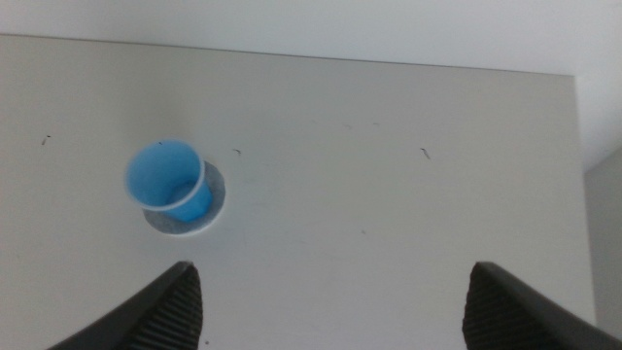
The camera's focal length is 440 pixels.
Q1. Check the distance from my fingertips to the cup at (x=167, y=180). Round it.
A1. approximately 0.36 m

